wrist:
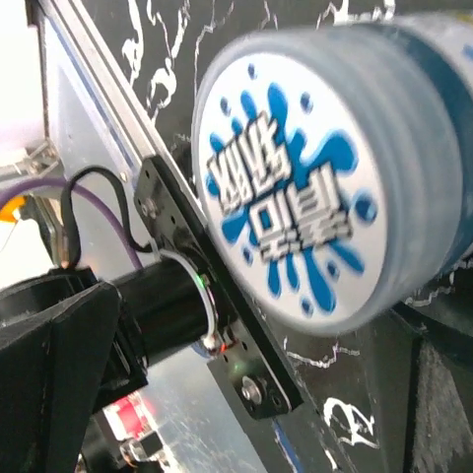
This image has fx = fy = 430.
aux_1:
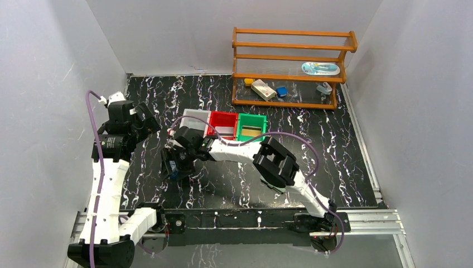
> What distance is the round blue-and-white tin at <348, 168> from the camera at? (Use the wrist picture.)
It's roughly 7.2 cm from the lens.
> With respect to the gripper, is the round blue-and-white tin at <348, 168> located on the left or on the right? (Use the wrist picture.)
Looks like right.
